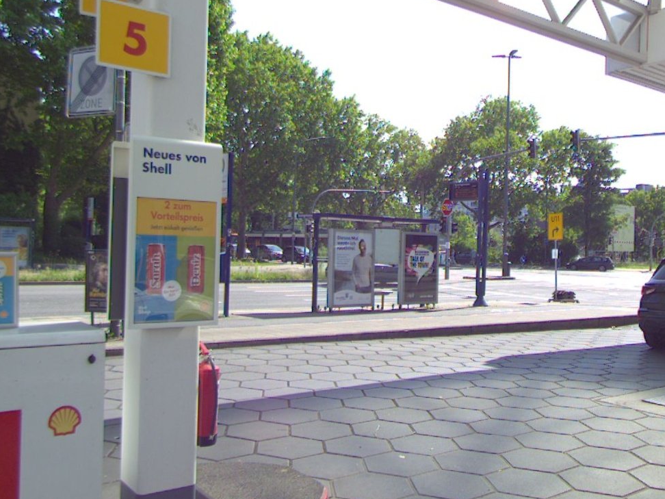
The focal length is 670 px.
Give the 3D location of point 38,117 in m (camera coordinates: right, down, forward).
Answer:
(-15.81, -6.86, 37.55)

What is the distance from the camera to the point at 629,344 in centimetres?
1032

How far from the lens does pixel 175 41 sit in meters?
3.33

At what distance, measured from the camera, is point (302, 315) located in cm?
1414

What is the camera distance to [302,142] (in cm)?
5786

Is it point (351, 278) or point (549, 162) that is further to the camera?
point (549, 162)

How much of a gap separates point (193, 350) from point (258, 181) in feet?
178

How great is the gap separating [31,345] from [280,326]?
415 cm

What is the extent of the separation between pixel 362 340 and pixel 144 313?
6.98 metres

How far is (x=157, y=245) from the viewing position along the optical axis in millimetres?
3234

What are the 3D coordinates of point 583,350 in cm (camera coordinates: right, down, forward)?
(368, 142, 964)

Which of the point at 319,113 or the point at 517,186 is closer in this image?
the point at 319,113

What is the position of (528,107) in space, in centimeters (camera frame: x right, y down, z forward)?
(2254, -1558, 7589)

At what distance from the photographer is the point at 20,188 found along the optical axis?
38.1 metres

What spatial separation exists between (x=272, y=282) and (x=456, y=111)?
5575cm

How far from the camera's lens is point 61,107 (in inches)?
436

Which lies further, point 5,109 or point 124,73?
point 5,109

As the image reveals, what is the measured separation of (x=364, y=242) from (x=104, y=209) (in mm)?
13757

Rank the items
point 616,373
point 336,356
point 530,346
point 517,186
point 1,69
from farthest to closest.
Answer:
point 517,186
point 1,69
point 530,346
point 336,356
point 616,373

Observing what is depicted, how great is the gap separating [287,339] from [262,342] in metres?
0.55

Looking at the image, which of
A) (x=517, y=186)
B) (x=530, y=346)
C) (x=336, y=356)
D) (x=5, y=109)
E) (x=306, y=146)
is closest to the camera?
(x=336, y=356)

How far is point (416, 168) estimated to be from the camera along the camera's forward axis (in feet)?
250

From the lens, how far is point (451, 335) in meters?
11.2
